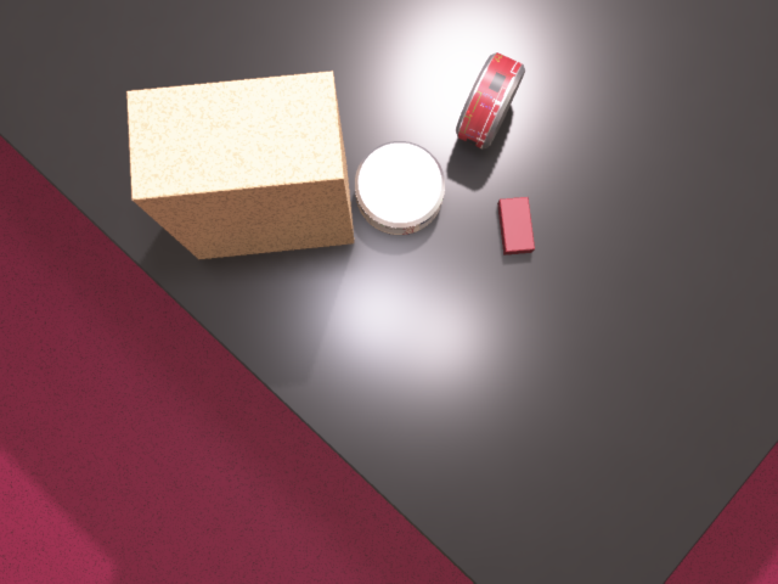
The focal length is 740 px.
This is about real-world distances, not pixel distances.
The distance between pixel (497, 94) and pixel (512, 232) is 13.0 cm.
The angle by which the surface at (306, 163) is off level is 0 deg.
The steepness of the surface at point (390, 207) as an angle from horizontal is 0 deg.
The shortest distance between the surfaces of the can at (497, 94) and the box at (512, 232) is 5.0 cm.
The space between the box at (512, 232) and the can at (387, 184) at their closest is 5.4 cm.
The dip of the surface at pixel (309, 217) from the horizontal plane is 90 deg.
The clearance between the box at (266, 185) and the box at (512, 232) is 14.2 cm.
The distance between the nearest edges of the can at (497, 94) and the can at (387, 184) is 2.9 cm.
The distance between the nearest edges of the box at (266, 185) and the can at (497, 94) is 10.6 cm.
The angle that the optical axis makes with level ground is 80 deg.
